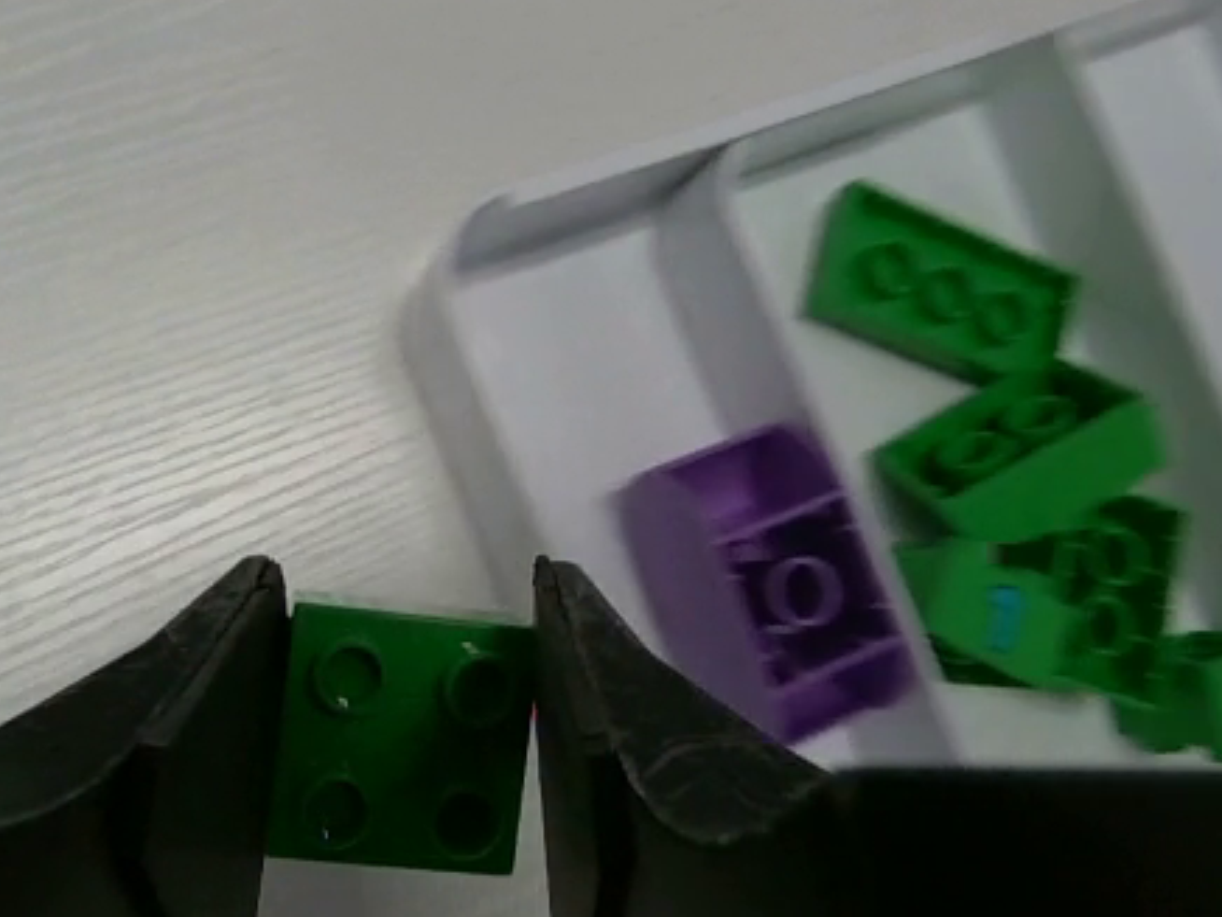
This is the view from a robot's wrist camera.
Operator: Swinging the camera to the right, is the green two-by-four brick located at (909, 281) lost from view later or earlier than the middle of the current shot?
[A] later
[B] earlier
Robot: A
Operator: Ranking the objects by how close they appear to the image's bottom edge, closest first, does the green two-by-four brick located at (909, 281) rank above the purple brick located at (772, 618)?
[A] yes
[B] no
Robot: B
